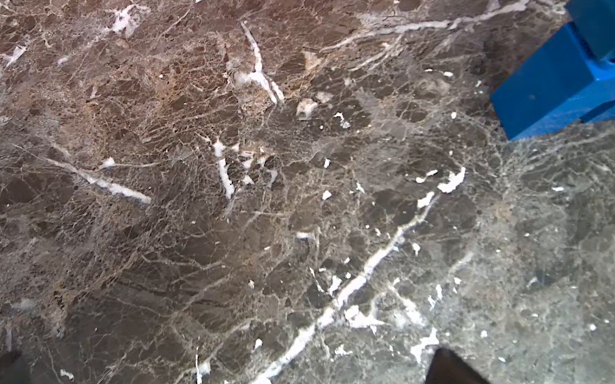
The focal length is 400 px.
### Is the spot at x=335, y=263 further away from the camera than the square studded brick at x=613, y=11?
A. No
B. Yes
B. Yes

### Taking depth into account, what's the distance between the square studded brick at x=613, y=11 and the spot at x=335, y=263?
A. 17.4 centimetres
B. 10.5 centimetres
A. 17.4 centimetres

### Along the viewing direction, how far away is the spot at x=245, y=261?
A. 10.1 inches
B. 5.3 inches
A. 10.1 inches

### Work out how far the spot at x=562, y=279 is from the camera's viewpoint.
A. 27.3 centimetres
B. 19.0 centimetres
A. 27.3 centimetres

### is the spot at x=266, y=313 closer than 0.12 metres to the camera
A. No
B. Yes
A. No

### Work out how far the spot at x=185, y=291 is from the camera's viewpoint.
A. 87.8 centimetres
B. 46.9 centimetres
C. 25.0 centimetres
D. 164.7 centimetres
C. 25.0 centimetres

